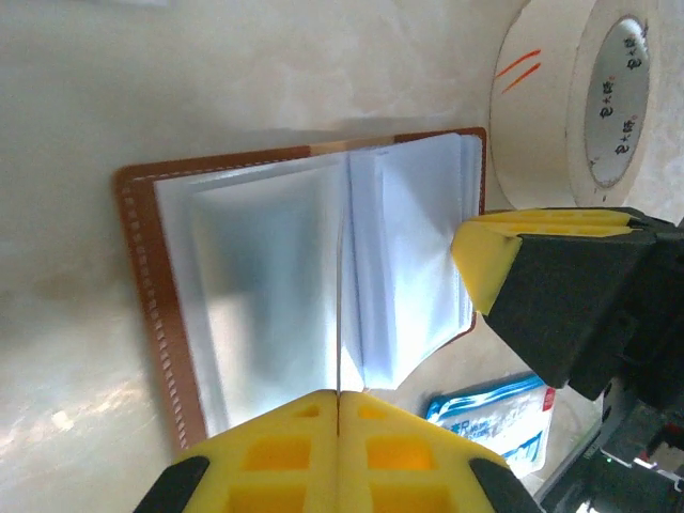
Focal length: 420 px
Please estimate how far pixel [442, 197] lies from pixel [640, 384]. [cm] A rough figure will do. 9
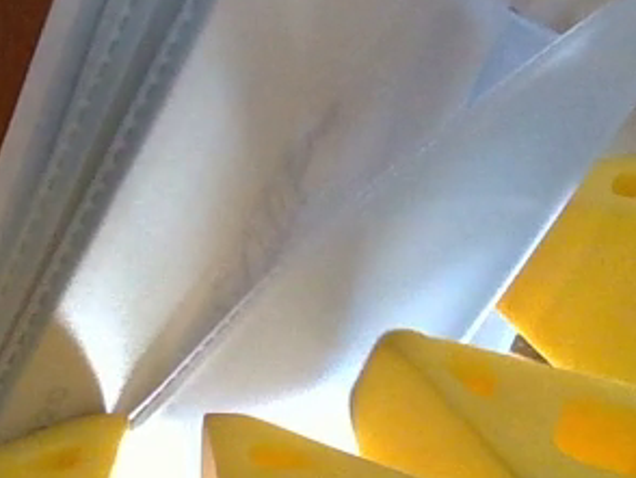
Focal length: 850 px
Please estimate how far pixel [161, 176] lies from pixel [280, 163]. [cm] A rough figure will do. 2
